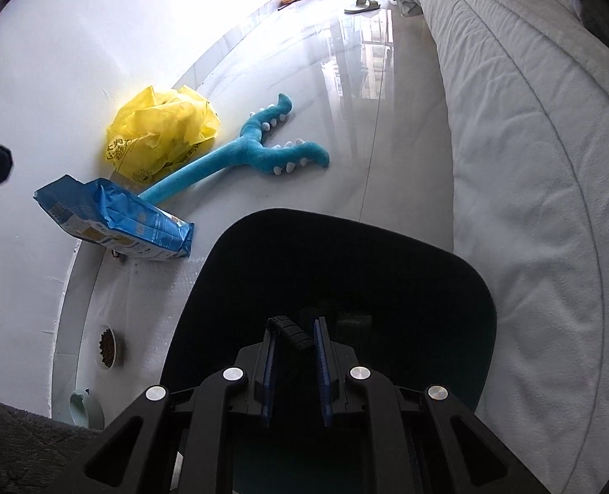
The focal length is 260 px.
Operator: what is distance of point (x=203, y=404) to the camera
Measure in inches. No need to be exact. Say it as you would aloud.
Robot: Two inches.
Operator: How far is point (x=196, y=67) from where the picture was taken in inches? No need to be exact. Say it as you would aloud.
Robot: Thirty-one inches.
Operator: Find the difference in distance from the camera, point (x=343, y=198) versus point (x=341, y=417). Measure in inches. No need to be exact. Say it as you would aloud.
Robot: Eighteen inches.
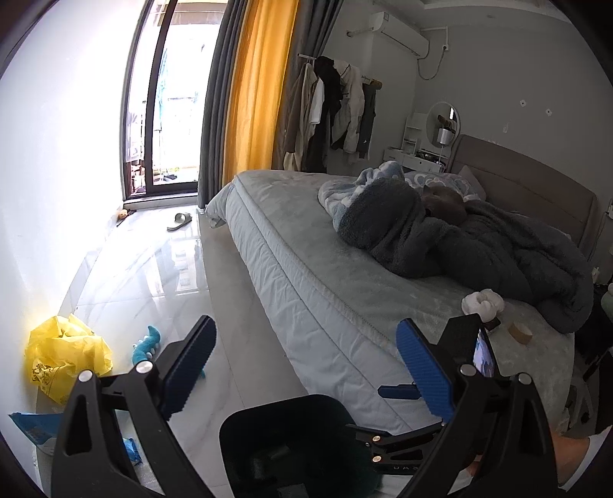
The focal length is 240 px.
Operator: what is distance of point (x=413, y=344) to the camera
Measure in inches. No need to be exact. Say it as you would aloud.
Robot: Four inches.
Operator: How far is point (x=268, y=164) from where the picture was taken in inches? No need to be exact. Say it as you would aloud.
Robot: Seventy-three inches.
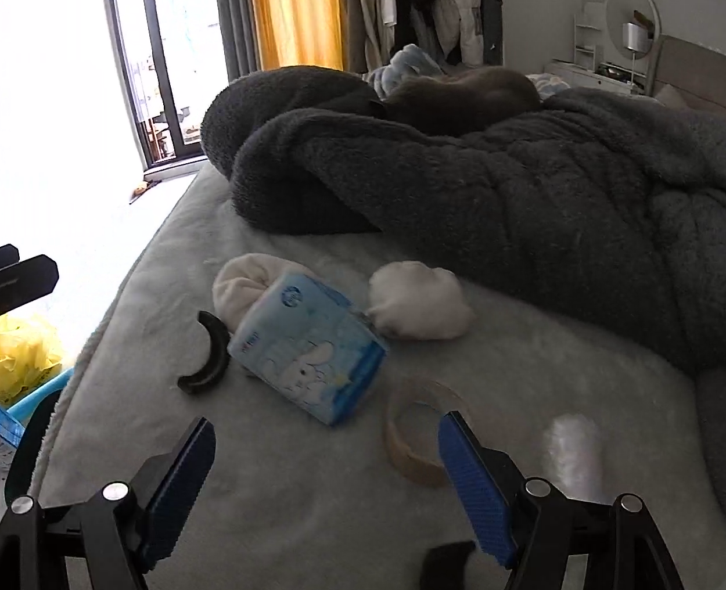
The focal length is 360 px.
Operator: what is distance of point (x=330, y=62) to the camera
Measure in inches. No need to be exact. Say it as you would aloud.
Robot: Sixty-four inches.
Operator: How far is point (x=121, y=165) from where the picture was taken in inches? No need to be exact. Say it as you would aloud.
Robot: Sixty-six inches.
